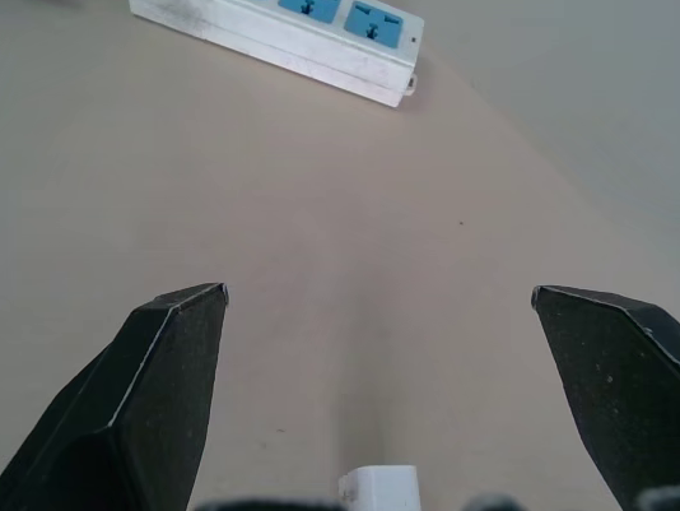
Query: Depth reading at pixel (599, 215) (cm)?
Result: 31.8 cm
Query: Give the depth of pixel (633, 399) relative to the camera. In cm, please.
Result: 7.2 cm
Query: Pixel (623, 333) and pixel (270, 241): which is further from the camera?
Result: pixel (270, 241)
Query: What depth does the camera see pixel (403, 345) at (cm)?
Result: 22.6 cm
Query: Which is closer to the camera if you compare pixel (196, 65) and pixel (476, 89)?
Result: pixel (196, 65)
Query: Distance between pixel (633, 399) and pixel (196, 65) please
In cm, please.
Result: 27.9 cm
